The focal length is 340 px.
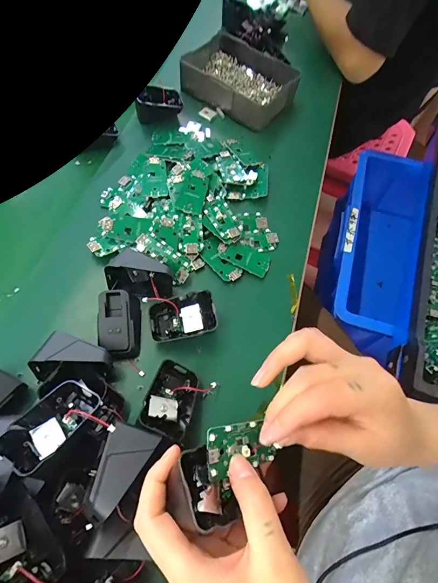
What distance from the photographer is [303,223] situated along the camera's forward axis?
1.434 feet

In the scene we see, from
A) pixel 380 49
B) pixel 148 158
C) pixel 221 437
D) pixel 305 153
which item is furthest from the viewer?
pixel 380 49

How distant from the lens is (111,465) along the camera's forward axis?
243 mm

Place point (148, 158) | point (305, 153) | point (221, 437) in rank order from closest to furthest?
point (221, 437) → point (148, 158) → point (305, 153)

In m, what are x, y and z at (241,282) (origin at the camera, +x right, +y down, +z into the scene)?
(0.026, -0.010, 0.391)

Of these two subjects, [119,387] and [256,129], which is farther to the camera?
[256,129]

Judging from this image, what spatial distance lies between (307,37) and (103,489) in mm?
778

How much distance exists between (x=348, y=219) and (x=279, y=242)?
242mm

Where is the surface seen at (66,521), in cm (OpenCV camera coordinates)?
(-12.0, 18.1, 26.5)

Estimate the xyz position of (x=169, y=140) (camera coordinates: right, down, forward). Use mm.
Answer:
(-70, -213, 473)

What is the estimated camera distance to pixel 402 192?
71.2 cm

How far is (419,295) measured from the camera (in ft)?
1.450

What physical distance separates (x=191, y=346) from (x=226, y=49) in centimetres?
50.8

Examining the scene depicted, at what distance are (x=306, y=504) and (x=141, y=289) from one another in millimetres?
343

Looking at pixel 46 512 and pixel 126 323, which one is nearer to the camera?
pixel 46 512

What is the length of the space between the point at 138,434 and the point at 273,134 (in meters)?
0.447

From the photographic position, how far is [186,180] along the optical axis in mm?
417

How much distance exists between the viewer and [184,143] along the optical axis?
475mm

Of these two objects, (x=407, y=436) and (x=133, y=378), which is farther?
(x=133, y=378)

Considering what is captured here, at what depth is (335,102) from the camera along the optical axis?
56.1 centimetres

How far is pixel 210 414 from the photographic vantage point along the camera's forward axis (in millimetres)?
326

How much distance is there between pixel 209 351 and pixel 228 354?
0.070 ft

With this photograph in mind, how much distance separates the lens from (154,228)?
38.9cm
